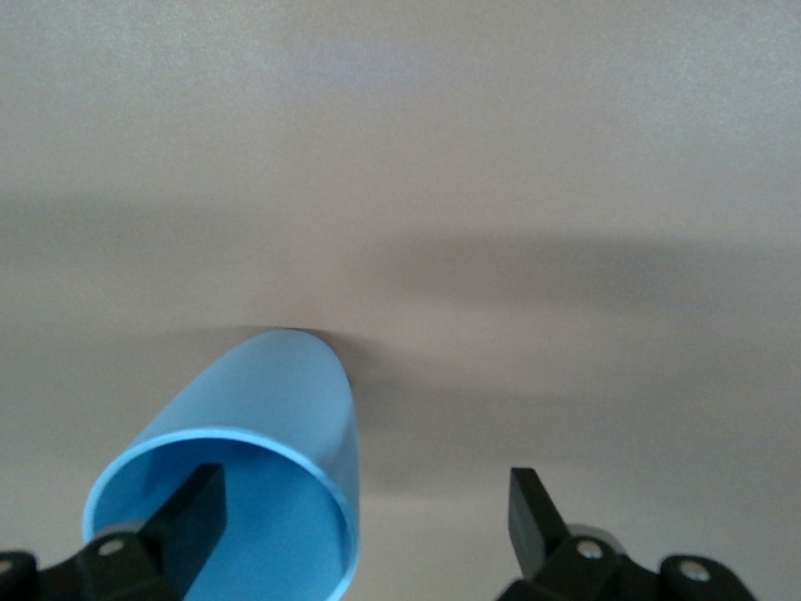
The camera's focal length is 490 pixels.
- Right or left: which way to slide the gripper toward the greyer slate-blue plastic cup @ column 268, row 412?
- That's left.
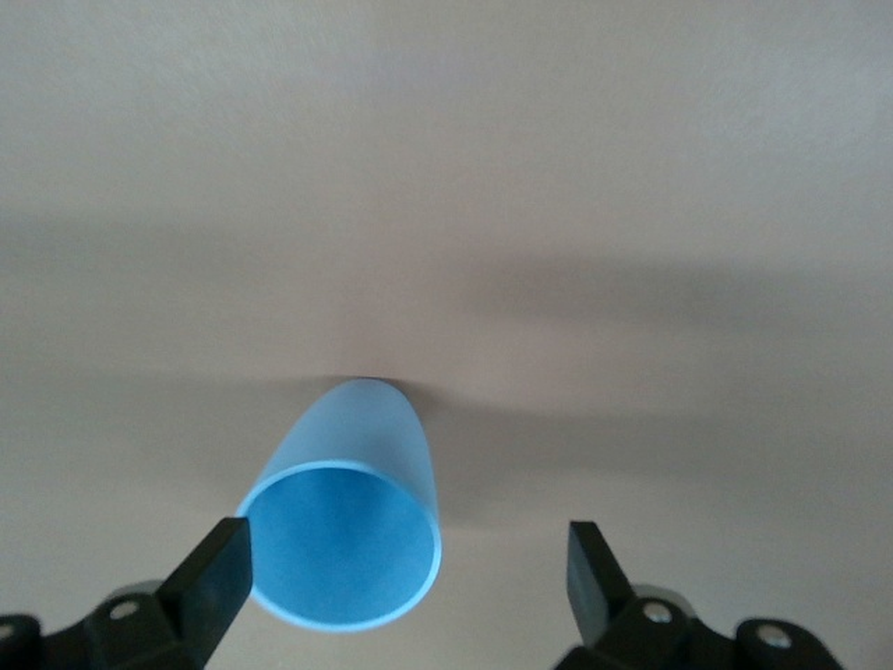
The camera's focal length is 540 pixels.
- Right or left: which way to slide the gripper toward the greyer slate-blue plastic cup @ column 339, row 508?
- That's left.
